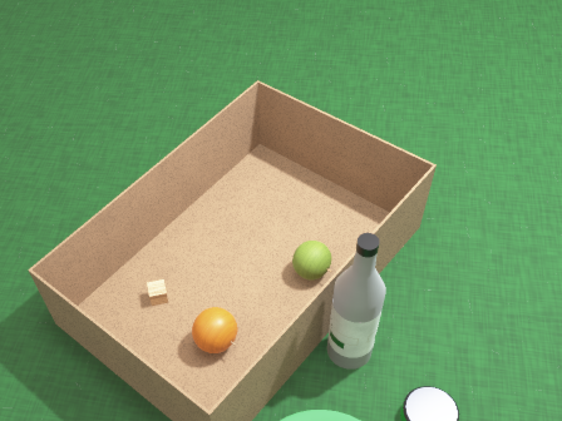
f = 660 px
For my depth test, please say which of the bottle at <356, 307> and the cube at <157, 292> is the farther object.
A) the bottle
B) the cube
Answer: B) the cube
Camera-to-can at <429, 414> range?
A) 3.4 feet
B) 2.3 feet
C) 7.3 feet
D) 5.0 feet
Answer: A) 3.4 feet
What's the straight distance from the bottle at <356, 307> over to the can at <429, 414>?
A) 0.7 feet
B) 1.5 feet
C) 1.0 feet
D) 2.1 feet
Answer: A) 0.7 feet
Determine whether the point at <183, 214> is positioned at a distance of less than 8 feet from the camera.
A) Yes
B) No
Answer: A) Yes
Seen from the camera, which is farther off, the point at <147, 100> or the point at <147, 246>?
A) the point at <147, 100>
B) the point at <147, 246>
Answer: A) the point at <147, 100>
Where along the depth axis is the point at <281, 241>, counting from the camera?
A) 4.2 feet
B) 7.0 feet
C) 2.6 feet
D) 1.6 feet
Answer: A) 4.2 feet
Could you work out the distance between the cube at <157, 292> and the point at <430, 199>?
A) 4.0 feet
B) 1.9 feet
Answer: B) 1.9 feet
